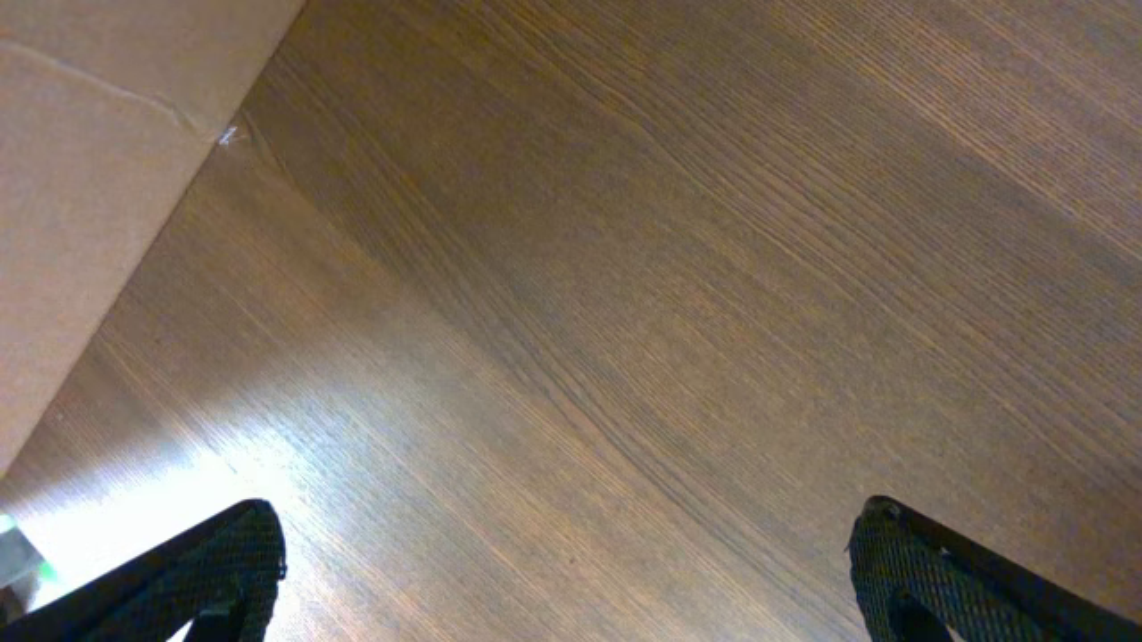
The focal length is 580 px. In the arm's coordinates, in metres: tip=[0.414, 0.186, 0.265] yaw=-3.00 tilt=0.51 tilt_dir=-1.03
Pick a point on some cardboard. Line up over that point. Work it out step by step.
Cardboard: at (129, 72)
Going straight down, the gripper lands at: (665, 381)
Error right in the picture: about -0.330 m
Error up in the picture: about 0.193 m
Picture right, in the arm's axes = (cos(yaw), sin(yaw)) = (cos(-3.00), sin(-3.00)) = (-0.990, -0.141)
Picture up, in the arm's axes = (-sin(yaw), cos(yaw)) = (0.141, -0.990)
Move = error right * picture right + error up * picture up = -0.330 * (-0.990, -0.141) + 0.193 * (0.141, -0.990) = (0.354, -0.145) m
Goal = tip + move = (0.414, 0.186) + (0.354, -0.145) = (0.768, 0.041) m
Distance to move = sqrt(0.354^2 + (-0.145)^2) = 0.383 m
Lined up before the move (within 0.02 m)? 0.383 >= 0.02, so no
